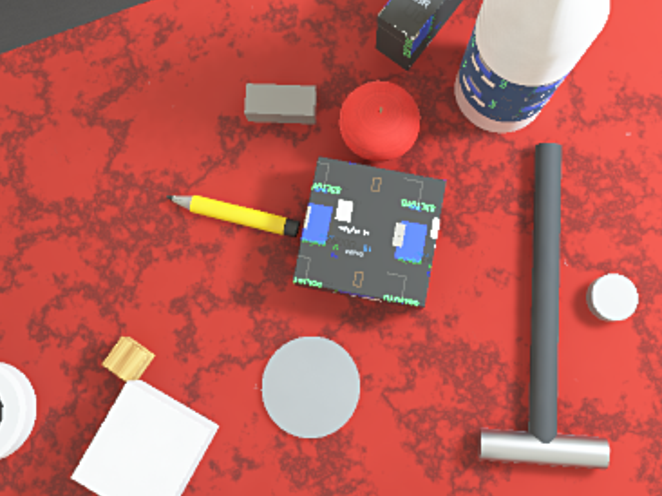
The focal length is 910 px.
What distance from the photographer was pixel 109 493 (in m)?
0.790

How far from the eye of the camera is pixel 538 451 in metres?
0.808

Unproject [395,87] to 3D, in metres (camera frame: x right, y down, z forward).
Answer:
(0.059, -0.146, 0.817)

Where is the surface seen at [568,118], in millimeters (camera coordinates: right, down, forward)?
(230, -125, 868)

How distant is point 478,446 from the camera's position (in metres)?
0.829

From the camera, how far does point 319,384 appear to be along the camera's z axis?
84.2 cm

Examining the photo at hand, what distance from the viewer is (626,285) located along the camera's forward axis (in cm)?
82.7

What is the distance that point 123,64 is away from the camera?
2.907 ft

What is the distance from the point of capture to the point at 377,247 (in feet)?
2.640

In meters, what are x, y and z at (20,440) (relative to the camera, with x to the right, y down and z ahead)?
(-0.270, 0.165, 0.830)

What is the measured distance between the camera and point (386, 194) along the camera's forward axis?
0.810m

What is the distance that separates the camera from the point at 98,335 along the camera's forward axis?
856 millimetres
